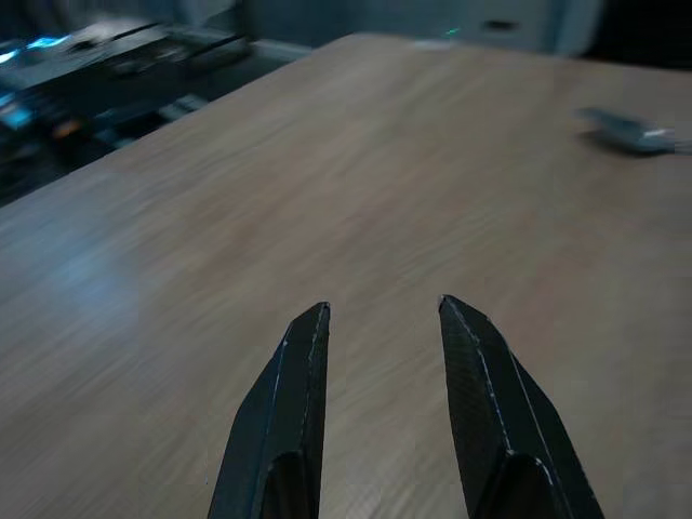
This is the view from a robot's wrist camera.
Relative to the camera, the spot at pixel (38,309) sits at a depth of 10.5 in.
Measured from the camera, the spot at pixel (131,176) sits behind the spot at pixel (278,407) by 12.0 in.
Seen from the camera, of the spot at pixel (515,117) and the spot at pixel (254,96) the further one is the spot at pixel (254,96).
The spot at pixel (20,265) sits 11.8 in from the camera.
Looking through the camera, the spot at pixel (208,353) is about 8.9 in away.
